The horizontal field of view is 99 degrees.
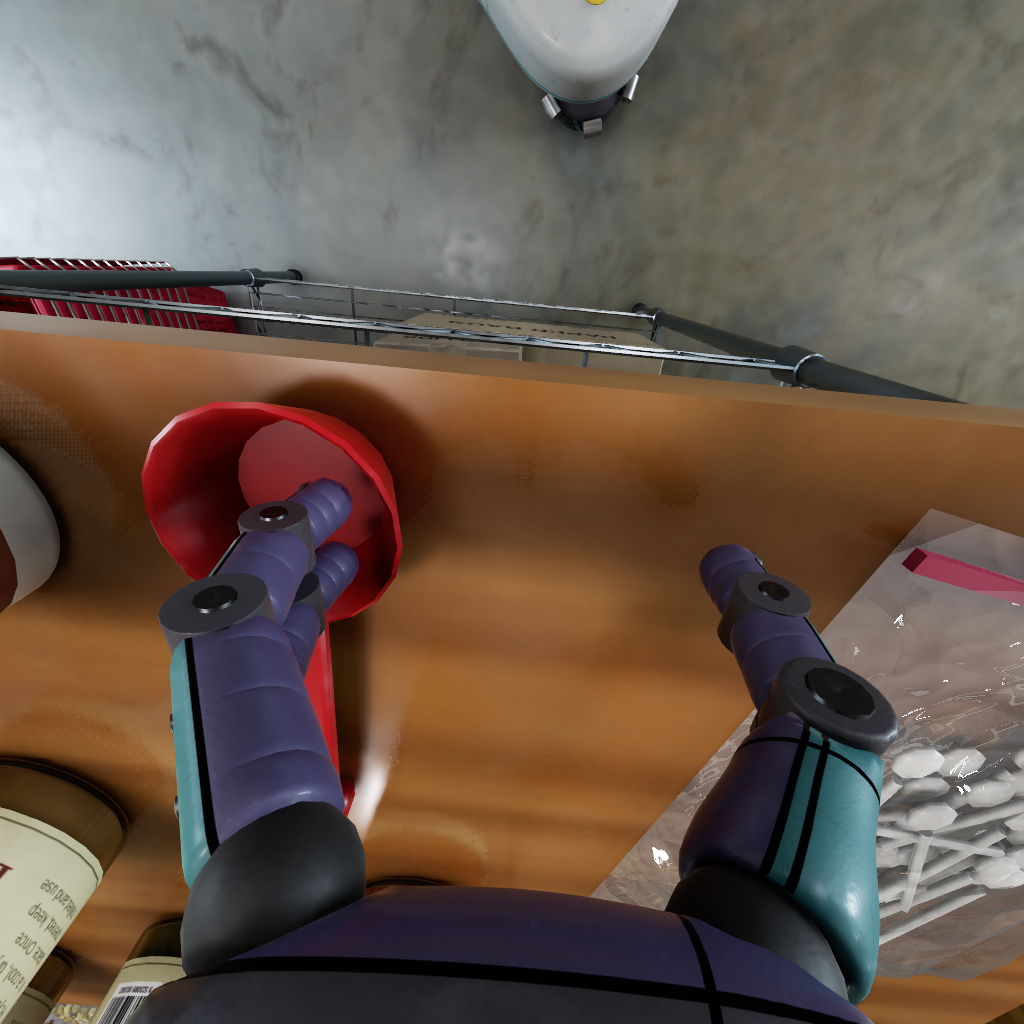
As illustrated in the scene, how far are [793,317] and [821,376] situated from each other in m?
0.83

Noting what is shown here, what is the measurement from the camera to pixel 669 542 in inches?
4.49

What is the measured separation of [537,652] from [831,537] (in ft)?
0.28

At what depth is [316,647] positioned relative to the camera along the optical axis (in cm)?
11.2

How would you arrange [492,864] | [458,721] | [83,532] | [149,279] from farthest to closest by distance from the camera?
[149,279] > [492,864] > [458,721] > [83,532]

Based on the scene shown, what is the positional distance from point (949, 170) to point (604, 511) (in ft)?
4.36

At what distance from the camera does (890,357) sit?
1044mm

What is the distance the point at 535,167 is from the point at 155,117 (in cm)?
77.1

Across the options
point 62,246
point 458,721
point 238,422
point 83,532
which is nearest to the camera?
point 238,422

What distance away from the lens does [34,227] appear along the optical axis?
98.6 centimetres

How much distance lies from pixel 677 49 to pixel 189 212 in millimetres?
1039

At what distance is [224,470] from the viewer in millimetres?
103

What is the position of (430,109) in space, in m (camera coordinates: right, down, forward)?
(-0.160, -0.790, 0.862)

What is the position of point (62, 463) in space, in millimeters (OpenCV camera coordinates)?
(-112, -12, 110)

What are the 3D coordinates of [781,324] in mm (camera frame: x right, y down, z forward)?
(626, -435, 1020)

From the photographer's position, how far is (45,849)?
0.16 meters

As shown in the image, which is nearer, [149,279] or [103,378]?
[103,378]

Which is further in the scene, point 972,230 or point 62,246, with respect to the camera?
point 62,246

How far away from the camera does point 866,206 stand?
2.979 ft

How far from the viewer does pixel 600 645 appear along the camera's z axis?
5.20 inches

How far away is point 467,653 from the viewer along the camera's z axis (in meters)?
0.14

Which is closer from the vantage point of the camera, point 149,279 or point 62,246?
point 149,279

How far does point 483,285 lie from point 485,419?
1.03m
